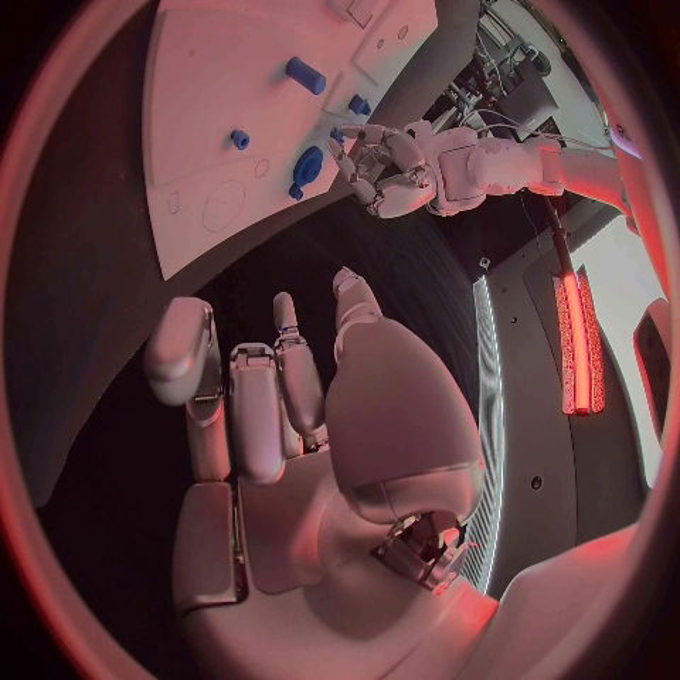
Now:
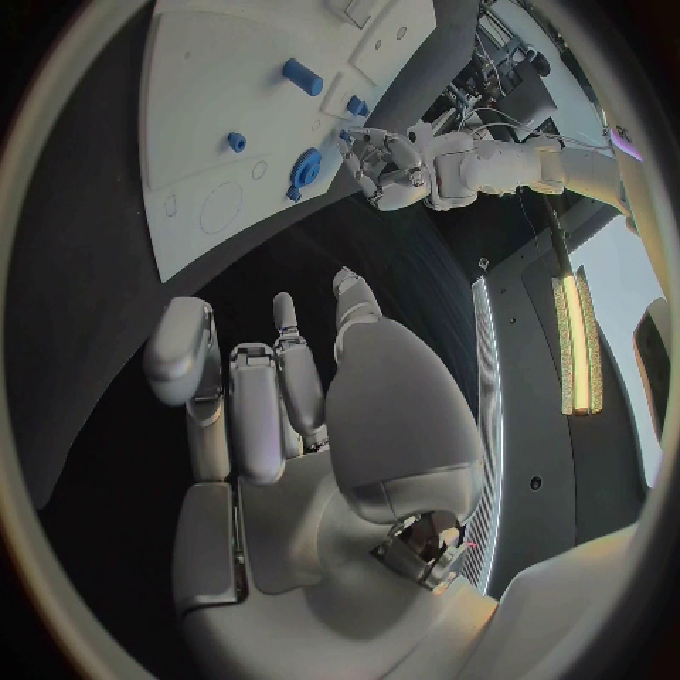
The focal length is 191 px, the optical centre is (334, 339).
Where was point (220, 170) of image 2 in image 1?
[223, 168]
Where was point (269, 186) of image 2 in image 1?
[272, 184]
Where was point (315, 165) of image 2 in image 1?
[316, 163]
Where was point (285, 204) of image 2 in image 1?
[287, 203]
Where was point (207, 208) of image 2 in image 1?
[210, 206]
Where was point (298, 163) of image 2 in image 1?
[300, 162]
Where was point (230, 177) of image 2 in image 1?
[232, 175]
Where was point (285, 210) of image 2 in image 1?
[287, 208]
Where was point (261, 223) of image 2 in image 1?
[263, 221]
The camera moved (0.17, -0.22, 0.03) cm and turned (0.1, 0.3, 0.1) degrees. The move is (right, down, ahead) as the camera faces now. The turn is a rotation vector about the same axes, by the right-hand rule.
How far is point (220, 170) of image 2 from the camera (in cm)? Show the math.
Same point in image 1: (223, 168)
Lens distortion: too large to triangulate
Depth by eye ≈ 14.8 cm
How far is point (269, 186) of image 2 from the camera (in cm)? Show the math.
Same point in image 1: (272, 184)
Lens distortion: too large to triangulate
Depth by eye ≈ 23.8 cm
